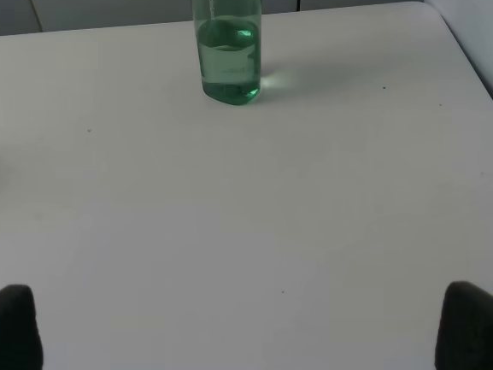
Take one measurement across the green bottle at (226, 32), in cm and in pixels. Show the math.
Real size ≈ 6.3 cm
Edges: (196, 32), (260, 32)
Size in the image = 260 − 196 = 64 px
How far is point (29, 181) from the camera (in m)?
0.50
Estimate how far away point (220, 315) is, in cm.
39.1
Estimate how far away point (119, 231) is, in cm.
45.0
